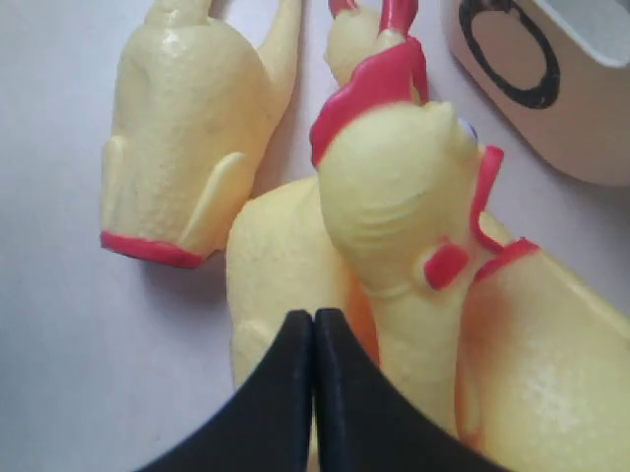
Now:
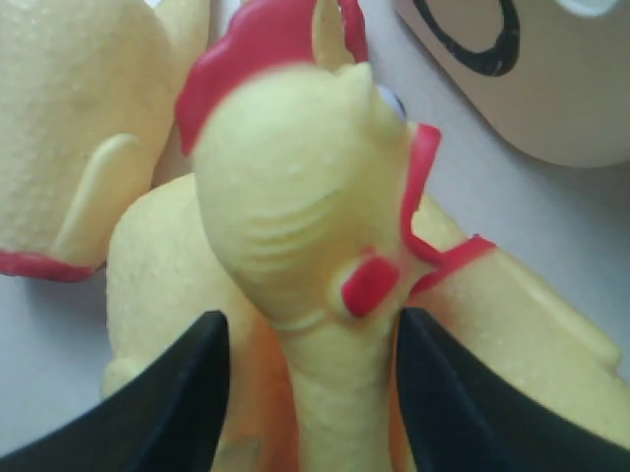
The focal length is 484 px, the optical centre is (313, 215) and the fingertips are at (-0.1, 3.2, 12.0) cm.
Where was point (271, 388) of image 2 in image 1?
[364, 346]
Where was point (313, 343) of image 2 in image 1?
[399, 308]
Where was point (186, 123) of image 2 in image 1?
[317, 142]
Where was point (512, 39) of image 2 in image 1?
[553, 81]
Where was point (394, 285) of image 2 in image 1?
[464, 266]
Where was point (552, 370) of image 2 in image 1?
[586, 346]
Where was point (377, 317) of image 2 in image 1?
[450, 291]
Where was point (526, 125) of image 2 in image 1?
[564, 149]
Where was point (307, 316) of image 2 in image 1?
[396, 286]
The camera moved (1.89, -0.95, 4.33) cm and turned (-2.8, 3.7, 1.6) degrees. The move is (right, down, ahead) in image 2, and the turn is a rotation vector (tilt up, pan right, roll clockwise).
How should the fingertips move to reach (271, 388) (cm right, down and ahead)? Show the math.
In image 1: (364, 346)
Lens distortion: small
With the camera's turn undone = (364, 346) rotated by (2.8, -3.7, -1.6) degrees = (335, 319)
Shift in y = 319 − 388 = -69 px
Pixels from centre = 319 − 215 = 104 px
Depth = (focal length × move down − pixels from centre × move ahead) / shift = (484 × (-0.95) − 104 × 4.33) / (-69) = (-459.8 − 450.32) / (-69) = -910.12 / (-69) = 13.2 cm
Right of the camera = (x − centre x) × depth / focal length = (271 − 313) × 13.2 / 484 = -1.1 cm
Down from the camera = (y − centre y) × depth / focal length = (388 − 215) × 13.2 / 484 = 4.7 cm
Offset = (right, down, depth) − fingertips = (-1.1, 4.7, 13.2) − (-0.1, 3.2, 12.0) = (-1.0, 1.5, 1.2) cm
Between the fingers? no
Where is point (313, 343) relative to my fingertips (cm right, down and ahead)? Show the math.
In image 1: (399, 308)
Lens distortion: small
With the camera's turn undone = (399, 308) rotated by (2.8, -3.7, -1.6) degrees = (369, 281)
Shift in y = 281 − 343 = -62 px
Pixels from centre = 281 − 215 = 66 px
Depth = (focal length × move down − pixels from centre × move ahead) / shift = (484 × (-0.95) − 66 × 4.33) / (-62) = (-459.8 − 285.78) / (-62) = -745.58 / (-62) = 12.0 cm
Right of the camera = (x − centre x) × depth / focal length = (313 − 313) × 12.0 / 484 = 0.0 cm
Down from the camera = (y − centre y) × depth / focal length = (343 − 215) × 12.0 / 484 = 3.2 cm
Offset = (right, down, depth) − fingertips = (0.0, 3.2, 12.0) − (-0.1, 3.2, 12.0) = (0.1, 0.0, 0.0) cm
Between the fingers? yes
